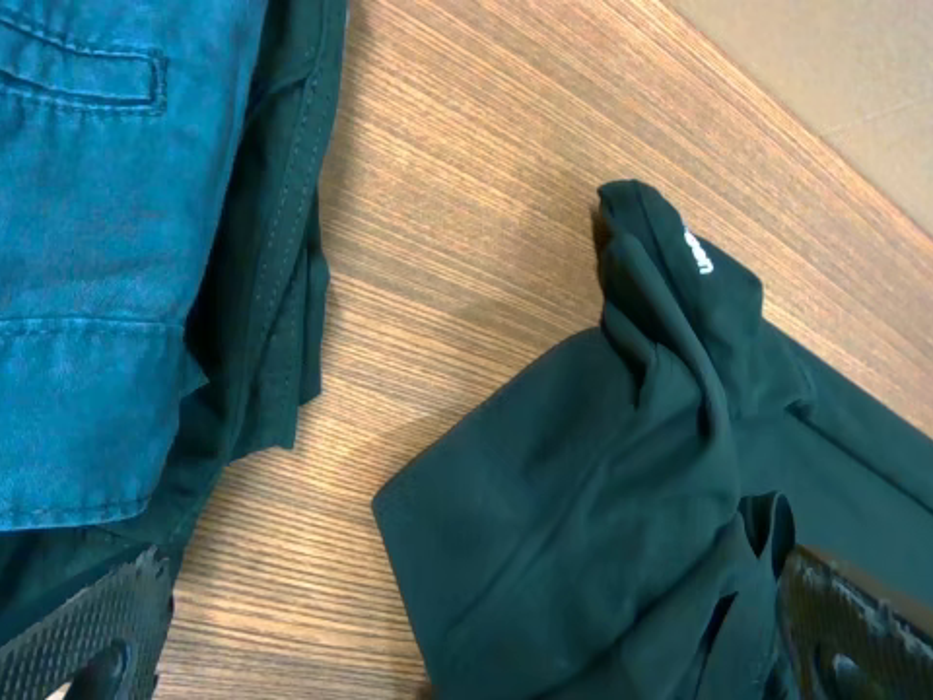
The left-right offset of the dark garment @ (x=587, y=525) with respect to the end effector is 4.7 cm right.
In the pointing direction, the distance still to close between the jaws and the dark garment @ (x=587, y=525) is 13.8 cm.
